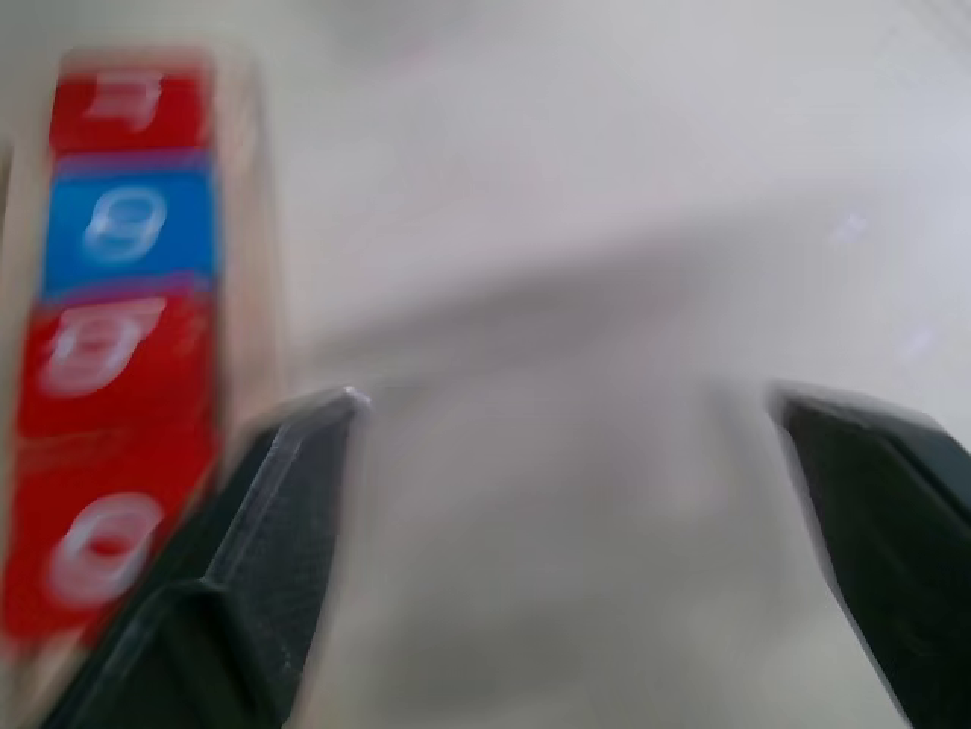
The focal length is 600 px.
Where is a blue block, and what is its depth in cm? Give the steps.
Location: (123, 224)
Opposite edges: (47, 231), (215, 227)
Apparent size = sqrt((215 - 47)**2 + (231 - 227)**2) = 168 px
Real size ~ 3.2 cm
Depth = focal length * real size / apparent size = 600 * 3.2 / 168 = 11.4 cm
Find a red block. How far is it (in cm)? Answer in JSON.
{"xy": [109, 363], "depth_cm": 10.9}
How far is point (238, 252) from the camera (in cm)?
12.9
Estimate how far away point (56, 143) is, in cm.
12.8
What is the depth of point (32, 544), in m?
0.10
